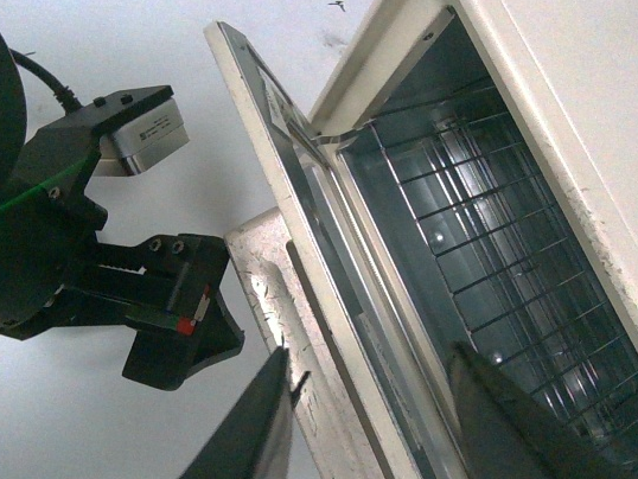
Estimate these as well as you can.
Looking through the camera, point (543,347) is about 34.2 centimetres away.
Point (16,263) has a depth from the camera of 16.8 centimetres.
The depth of point (490,219) exceeds that of point (177,385) by 16.0 centimetres.
